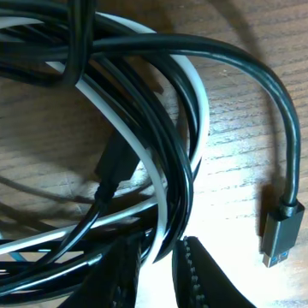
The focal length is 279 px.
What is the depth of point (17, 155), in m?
0.104
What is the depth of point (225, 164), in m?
0.115
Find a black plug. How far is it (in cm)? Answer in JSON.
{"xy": [281, 235], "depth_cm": 12.4}
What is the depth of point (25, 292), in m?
0.119
